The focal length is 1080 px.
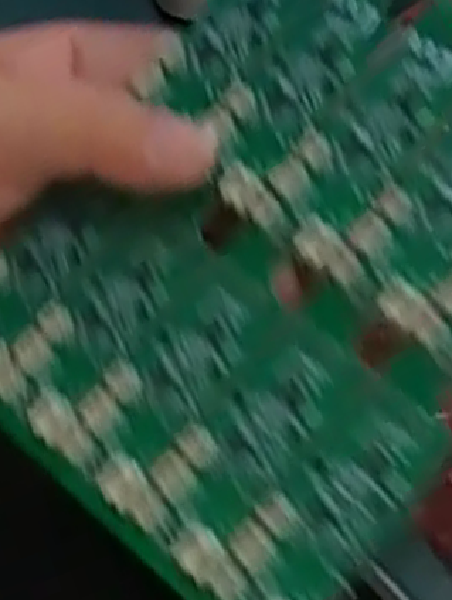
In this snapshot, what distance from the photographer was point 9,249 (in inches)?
10.74

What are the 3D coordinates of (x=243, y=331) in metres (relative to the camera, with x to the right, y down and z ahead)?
(0.004, 0.007, 0.248)

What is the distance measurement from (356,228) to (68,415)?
0.079m

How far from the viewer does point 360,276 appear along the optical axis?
0.802ft

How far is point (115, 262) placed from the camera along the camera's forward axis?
0.867 ft

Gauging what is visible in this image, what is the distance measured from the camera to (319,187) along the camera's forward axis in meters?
0.253

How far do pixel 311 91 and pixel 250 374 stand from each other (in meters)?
0.071

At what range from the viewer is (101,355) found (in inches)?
10.14

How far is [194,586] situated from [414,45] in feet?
0.444

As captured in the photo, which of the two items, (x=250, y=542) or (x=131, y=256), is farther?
(x=131, y=256)

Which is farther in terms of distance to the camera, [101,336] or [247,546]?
[101,336]

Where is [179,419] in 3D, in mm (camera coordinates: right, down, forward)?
(-11, 27, 245)

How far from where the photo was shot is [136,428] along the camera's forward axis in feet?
0.815

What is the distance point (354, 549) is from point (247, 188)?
0.087 meters

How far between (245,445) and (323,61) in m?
0.095

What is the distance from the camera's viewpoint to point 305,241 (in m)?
0.245

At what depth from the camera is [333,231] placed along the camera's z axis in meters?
0.245

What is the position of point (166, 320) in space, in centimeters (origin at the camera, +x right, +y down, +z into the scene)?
(-1.4, 0.5, 25.6)

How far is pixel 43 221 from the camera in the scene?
27.0 centimetres

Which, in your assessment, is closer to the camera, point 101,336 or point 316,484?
point 316,484

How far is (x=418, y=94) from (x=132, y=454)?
10.7cm
